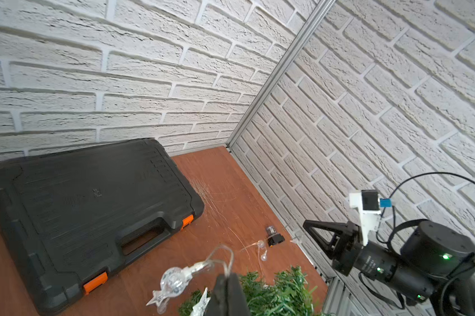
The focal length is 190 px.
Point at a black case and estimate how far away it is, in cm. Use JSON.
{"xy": [75, 202], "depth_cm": 38.2}
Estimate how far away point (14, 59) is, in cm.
29.2
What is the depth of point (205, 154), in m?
0.798
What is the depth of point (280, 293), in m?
0.224
